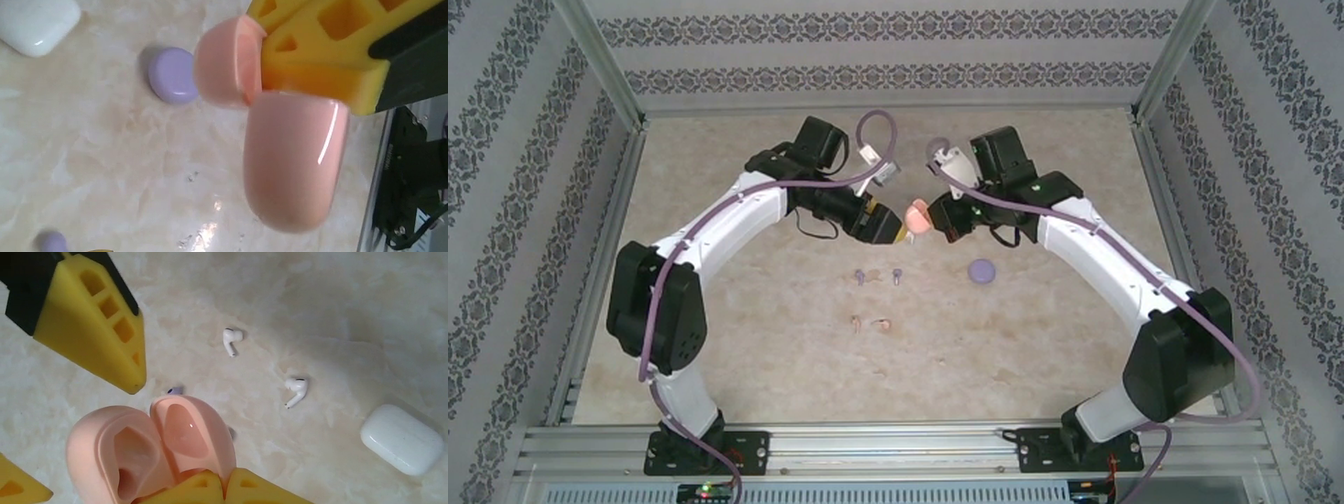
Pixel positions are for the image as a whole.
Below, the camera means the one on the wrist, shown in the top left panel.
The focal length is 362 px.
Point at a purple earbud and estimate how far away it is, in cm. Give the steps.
Pixel: (52, 243)
Edge pixels: (38, 251), (64, 239)
Size in pixels = √((64 − 38)² + (251 − 239)²) = 29 px
Physical size ≈ 1.8 cm
Distance from the camera = focal length × physical size ÷ size in pixels = 362 × 1.8 ÷ 29 = 22.5 cm
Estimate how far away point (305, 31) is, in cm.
9.1
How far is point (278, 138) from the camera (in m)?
0.07
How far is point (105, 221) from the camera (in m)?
0.26
